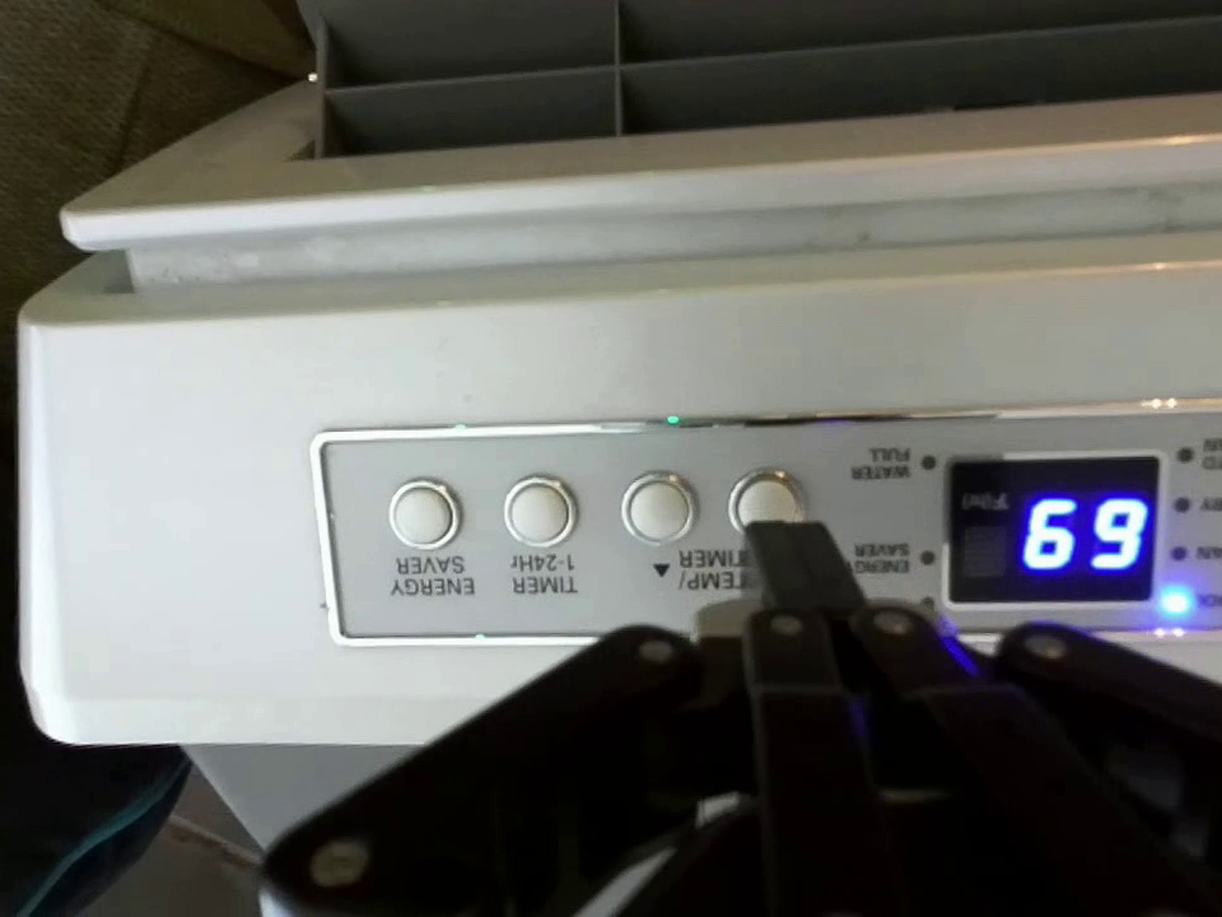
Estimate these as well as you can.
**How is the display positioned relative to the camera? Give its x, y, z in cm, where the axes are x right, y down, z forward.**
8.7, 1.1, 19.0

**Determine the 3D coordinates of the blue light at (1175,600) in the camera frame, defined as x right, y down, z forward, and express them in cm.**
11.2, 2.8, 19.0

